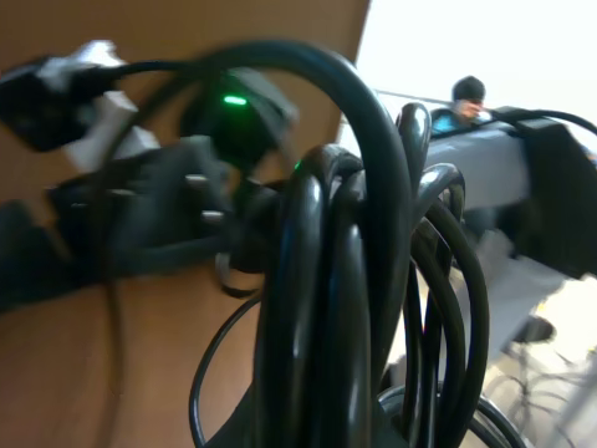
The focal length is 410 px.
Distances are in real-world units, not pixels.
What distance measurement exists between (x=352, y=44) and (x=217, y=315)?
589 millimetres

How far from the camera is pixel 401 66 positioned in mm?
2611

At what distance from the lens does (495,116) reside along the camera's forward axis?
304mm

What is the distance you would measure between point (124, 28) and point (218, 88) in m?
0.52

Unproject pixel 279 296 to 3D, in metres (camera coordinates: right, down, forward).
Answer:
(-0.003, 0.012, 0.066)

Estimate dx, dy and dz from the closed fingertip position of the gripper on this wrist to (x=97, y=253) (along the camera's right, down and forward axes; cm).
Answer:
(-13.1, -1.5, 16.6)

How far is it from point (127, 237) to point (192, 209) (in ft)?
0.15

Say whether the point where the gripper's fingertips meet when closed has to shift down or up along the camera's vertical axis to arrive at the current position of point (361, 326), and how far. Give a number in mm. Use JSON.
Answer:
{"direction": "up", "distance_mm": 17}

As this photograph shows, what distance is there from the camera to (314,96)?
0.82 m

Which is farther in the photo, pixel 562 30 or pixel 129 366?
pixel 562 30

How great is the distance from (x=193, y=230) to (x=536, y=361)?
6.406 feet

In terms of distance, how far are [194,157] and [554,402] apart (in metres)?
1.81

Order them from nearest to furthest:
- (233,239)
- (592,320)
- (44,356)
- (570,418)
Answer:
(233,239) → (44,356) → (570,418) → (592,320)

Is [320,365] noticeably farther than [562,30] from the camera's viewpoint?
No

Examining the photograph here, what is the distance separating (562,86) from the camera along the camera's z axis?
290.8 centimetres

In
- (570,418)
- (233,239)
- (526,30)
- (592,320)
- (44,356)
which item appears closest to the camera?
(233,239)

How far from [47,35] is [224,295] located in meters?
0.52

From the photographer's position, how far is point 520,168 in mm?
279

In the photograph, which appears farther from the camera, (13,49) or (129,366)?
(13,49)

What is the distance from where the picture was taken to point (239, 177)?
1.035ft

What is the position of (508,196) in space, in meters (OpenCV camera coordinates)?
(0.153, -0.020, 0.286)

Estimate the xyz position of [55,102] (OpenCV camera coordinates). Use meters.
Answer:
(-0.128, -0.064, 0.219)

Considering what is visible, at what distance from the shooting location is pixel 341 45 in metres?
0.80

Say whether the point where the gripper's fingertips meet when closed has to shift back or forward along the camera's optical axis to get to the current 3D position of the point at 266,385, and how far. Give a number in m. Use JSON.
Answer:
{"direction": "back", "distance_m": 0.033}

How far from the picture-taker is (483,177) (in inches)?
11.14

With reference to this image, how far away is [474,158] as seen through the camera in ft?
0.92

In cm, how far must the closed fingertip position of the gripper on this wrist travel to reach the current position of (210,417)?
51.8
